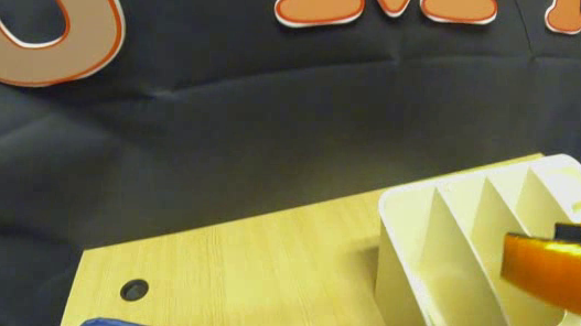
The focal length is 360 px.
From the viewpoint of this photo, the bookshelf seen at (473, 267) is 34.3 cm away.
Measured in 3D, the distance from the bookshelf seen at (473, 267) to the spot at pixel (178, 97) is 44.9 cm.
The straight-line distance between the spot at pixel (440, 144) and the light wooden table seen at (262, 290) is 45.2 cm.
